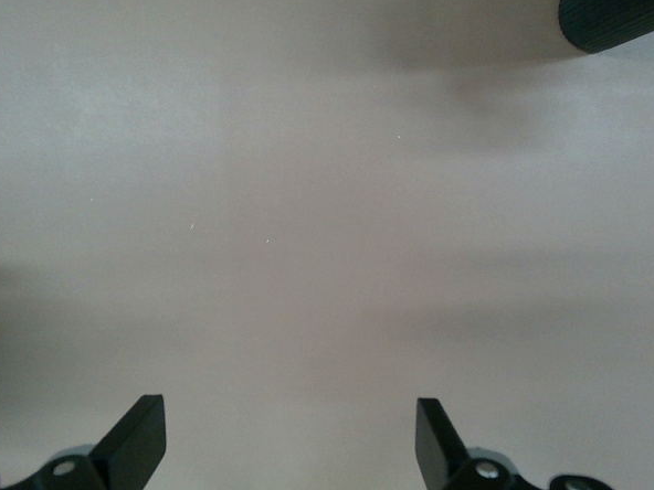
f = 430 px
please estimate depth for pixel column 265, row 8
roughly 49.8 cm
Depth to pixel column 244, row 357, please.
roughly 57.6 cm
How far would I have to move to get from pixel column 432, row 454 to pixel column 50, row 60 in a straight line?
roughly 59.6 cm
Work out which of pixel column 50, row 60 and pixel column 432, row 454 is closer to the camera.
pixel column 432, row 454
